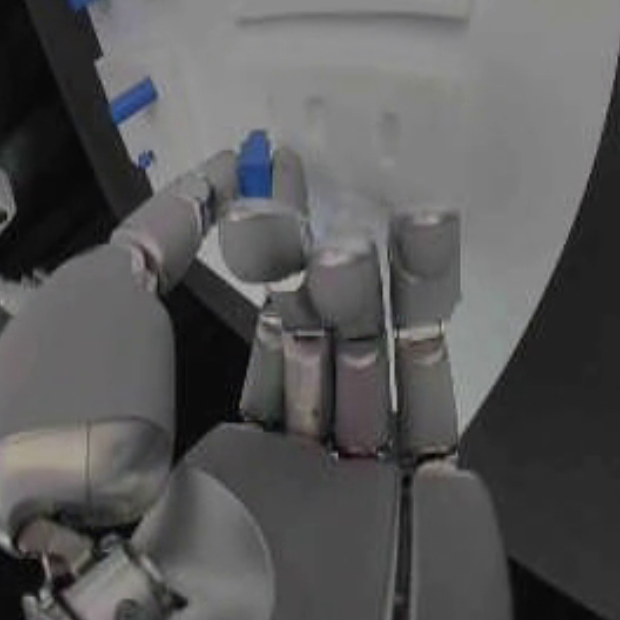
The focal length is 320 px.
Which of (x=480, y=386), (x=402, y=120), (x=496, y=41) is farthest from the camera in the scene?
(x=480, y=386)

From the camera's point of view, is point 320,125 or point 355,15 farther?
point 320,125

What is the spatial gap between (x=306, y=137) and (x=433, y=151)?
6.2cm

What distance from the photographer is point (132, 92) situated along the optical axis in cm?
17.1

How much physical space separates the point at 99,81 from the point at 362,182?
0.337m

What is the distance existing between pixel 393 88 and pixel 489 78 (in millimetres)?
35

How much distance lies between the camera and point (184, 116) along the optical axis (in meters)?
0.191

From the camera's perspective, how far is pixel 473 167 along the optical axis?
0.111 m

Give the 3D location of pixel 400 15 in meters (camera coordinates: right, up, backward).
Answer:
(0.036, 0.079, -0.091)

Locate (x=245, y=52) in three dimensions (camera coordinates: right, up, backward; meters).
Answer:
(-0.029, 0.103, -0.136)

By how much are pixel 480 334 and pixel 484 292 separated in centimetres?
2.4

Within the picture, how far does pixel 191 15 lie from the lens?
13.8cm

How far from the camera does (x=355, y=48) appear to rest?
10.7 centimetres

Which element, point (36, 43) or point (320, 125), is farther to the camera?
point (36, 43)

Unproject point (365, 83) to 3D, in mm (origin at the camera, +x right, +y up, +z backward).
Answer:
(24, 68, -111)

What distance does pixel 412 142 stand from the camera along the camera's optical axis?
0.379 ft

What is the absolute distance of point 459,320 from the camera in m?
0.162

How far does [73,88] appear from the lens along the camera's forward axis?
13.45 inches

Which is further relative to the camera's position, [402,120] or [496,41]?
[402,120]

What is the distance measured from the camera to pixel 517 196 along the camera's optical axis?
0.106m

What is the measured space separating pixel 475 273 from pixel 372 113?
73 mm

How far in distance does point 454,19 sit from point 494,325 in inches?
4.34

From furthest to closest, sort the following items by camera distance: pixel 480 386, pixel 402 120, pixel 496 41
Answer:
pixel 480 386 > pixel 402 120 > pixel 496 41
